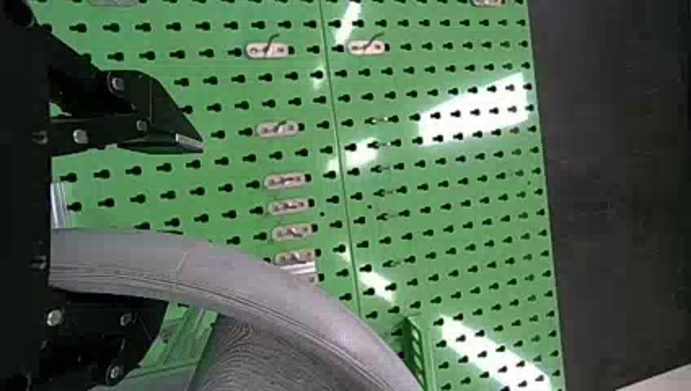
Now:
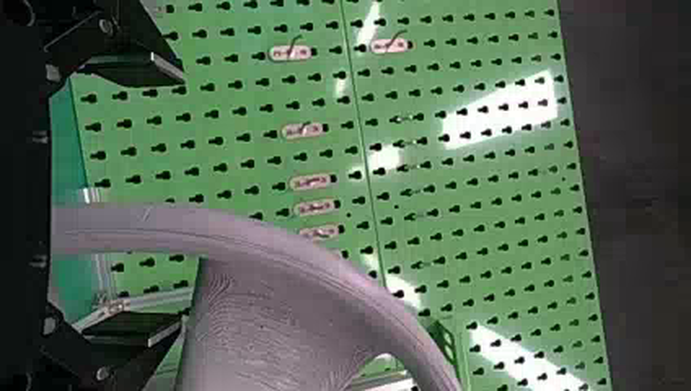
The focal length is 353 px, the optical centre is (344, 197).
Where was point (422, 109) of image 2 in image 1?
[397, 112]
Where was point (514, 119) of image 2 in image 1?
[484, 124]
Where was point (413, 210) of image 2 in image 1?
[385, 211]
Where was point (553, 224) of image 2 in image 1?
[517, 225]
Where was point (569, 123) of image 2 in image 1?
[536, 129]
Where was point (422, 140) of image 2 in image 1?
[396, 142]
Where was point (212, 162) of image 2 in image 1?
[185, 158]
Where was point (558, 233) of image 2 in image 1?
[522, 235]
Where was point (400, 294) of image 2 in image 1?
[370, 291]
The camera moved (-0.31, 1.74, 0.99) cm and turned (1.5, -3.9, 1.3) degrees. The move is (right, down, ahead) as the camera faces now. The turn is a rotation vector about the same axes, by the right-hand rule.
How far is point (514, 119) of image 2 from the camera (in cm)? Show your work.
In image 1: (484, 124)
Lens distortion: small
With the camera's turn undone = (484, 124) rotated by (-1.5, 3.9, -1.3) degrees = (510, 128)
Shift in y = 128 - 119 = 9 px, too small to triangulate
Estimated depth ≈ 76.4 cm
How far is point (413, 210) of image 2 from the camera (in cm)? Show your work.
In image 1: (385, 211)
Lens distortion: small
With the camera's turn undone = (385, 211) rotated by (-1.5, 3.9, -1.3) degrees = (410, 219)
Shift in y = 219 - 210 = 9 px, too small to triangulate
Estimated depth ≈ 71.6 cm
